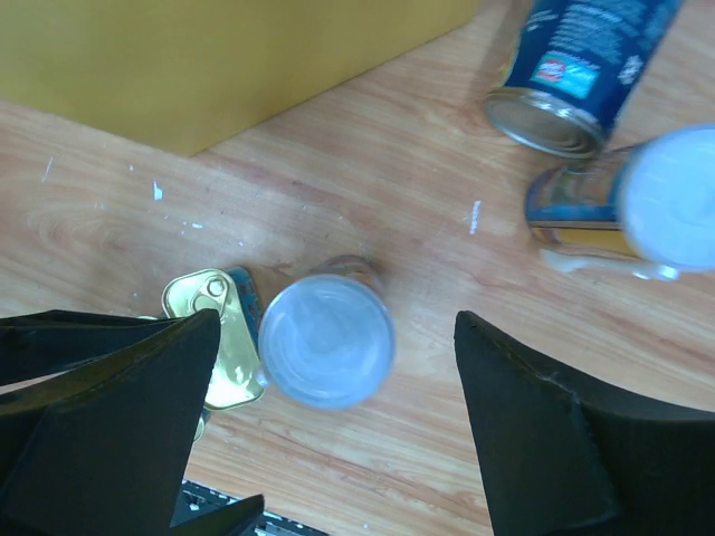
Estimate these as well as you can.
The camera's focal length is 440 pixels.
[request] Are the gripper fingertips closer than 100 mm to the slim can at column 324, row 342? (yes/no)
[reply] yes
